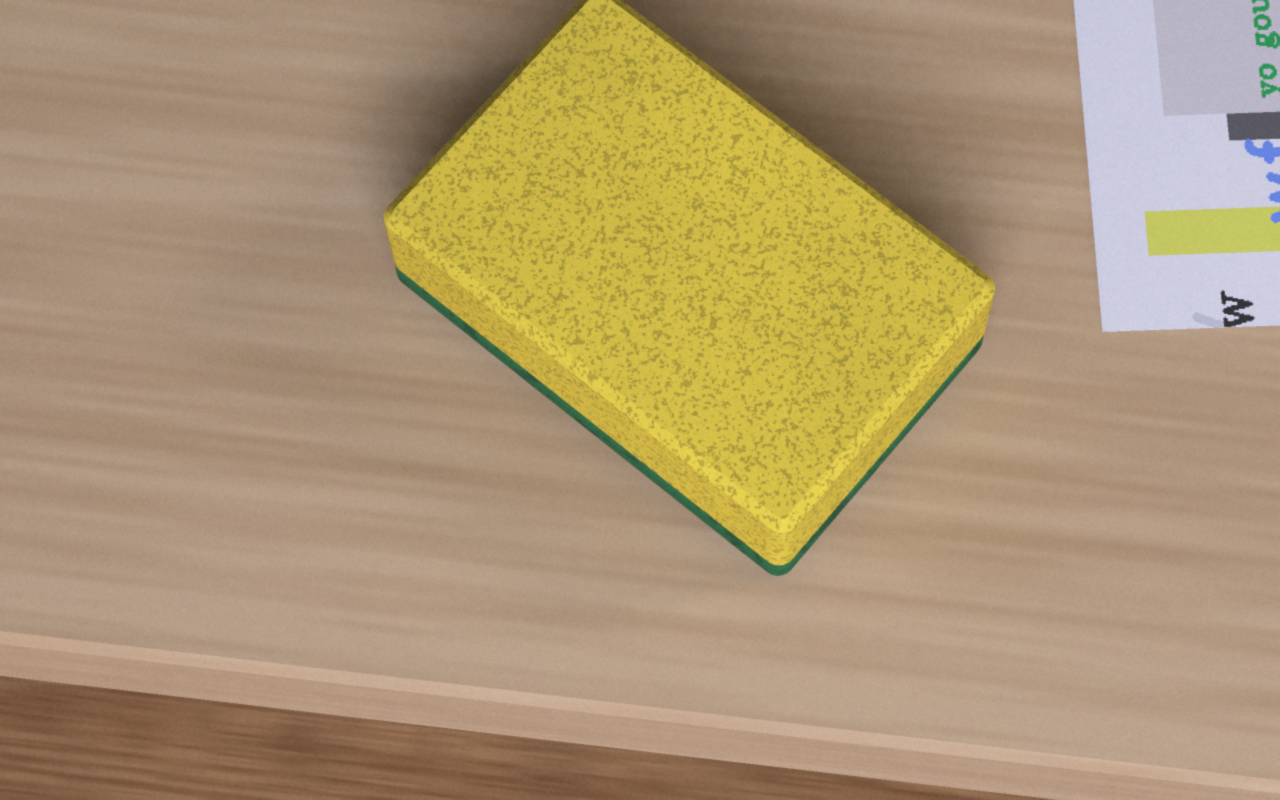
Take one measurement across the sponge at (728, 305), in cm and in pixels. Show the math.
Real size ~ 10.0 cm
Edges: (479, 108), (900, 441)
Apparent size = sqrt((900 - 479)**2 + (441 - 108)**2) = 537 px
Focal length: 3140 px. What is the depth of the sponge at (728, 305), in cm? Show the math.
Distance from the camera = focal length * real size / apparent size = 3140 * 10.0 / 537 = 58.5 cm
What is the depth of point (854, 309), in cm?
57.2
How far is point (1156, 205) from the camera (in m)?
0.610
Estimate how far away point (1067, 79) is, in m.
0.620
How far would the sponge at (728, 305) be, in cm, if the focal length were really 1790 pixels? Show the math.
Distance from the camera = focal length * real size / apparent size = 1790 * 10.0 / 537 = 33.3 cm
